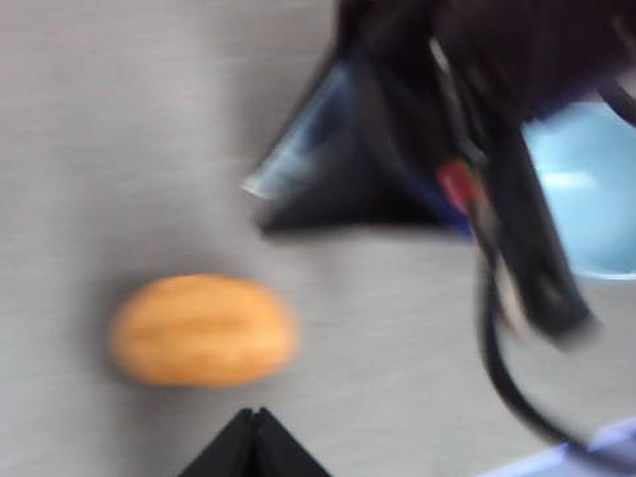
gripper approach distance the orange-brown potato: 173 mm
gripper lateral delta to the orange-brown potato: left by 29 mm
